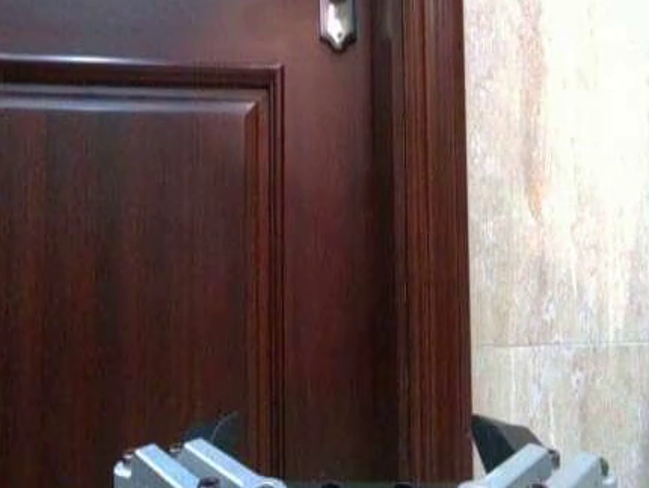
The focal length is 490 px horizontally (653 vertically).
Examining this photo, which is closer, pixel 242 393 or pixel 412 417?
pixel 412 417

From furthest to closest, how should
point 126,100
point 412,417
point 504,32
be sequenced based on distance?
point 126,100 → point 504,32 → point 412,417

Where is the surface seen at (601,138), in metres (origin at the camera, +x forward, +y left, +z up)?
(0.560, -0.322, 0.092)

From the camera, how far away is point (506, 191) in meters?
0.542

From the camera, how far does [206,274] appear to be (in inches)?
23.56

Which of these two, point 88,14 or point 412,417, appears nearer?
point 412,417

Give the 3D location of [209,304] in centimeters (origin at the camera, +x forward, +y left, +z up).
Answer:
(59.7, 13.8, -5.5)

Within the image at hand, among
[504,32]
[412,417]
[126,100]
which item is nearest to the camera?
[412,417]

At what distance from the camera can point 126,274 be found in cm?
58.7

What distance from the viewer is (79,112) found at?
0.593 metres

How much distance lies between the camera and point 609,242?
55.0cm

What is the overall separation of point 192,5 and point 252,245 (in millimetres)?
236

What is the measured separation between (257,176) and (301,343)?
165mm

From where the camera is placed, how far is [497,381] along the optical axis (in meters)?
0.523

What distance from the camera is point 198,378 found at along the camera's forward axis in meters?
0.590

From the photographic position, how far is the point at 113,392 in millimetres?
578

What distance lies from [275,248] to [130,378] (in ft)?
0.681

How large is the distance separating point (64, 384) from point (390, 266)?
0.393 meters

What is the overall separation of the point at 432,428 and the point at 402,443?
0.037 m

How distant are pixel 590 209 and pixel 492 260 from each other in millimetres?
128

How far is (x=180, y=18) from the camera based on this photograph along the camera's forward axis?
2.013ft

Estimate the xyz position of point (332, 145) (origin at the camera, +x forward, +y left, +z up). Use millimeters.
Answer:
(624, -13, 93)
